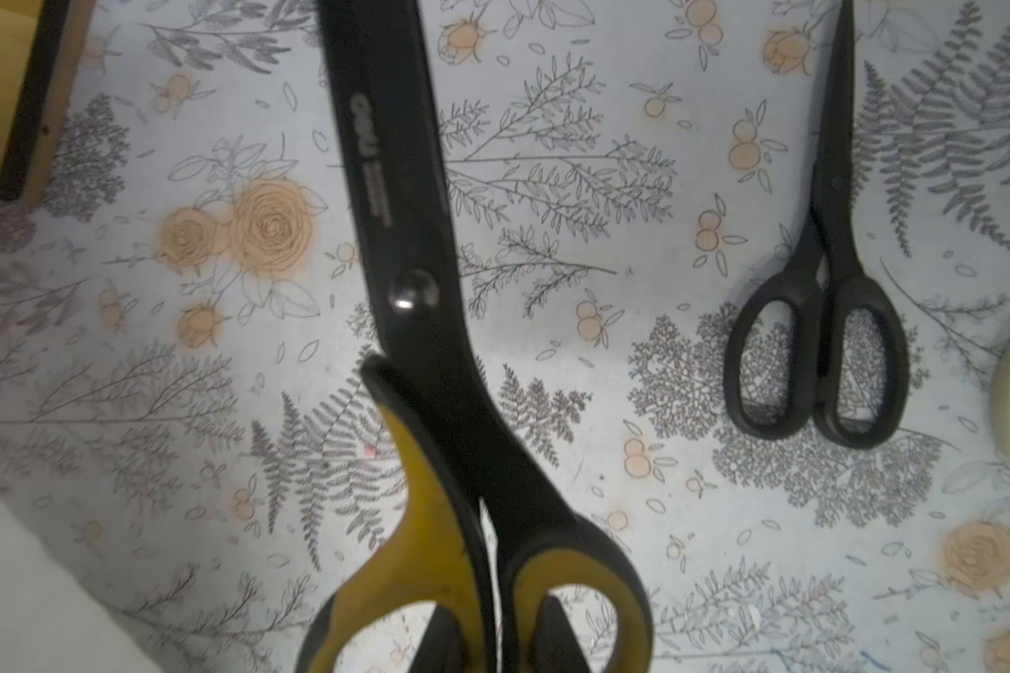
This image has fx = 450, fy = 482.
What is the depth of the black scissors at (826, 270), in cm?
17.3
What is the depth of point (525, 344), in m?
0.20
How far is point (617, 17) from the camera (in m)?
0.20
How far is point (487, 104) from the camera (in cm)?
20.0
